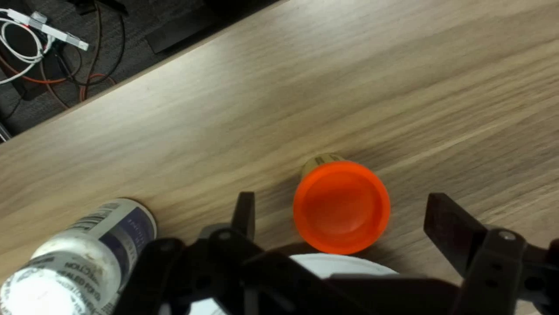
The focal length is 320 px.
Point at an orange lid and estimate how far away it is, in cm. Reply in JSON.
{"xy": [342, 201], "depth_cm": 17.1}
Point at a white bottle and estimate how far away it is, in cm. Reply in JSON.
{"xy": [70, 279], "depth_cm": 14.7}
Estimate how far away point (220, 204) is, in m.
0.23
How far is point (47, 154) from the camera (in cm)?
21.7
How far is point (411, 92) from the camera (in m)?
0.21
